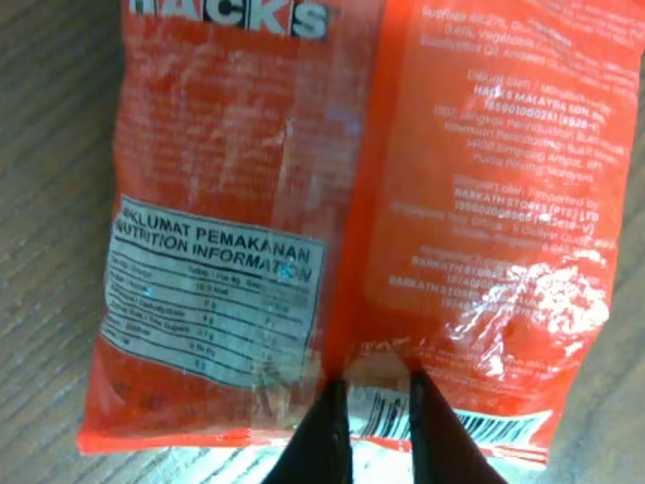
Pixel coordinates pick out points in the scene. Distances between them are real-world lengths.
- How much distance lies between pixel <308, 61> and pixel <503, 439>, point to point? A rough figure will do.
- 0.08 meters
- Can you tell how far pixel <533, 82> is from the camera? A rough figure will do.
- 0.08 meters
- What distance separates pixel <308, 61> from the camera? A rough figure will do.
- 0.08 meters
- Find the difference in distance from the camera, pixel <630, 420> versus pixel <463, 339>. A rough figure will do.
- 0.04 meters
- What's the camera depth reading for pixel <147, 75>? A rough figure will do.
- 0.09 meters
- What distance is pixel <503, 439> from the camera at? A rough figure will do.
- 0.10 meters
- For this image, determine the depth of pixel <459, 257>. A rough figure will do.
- 0.09 meters
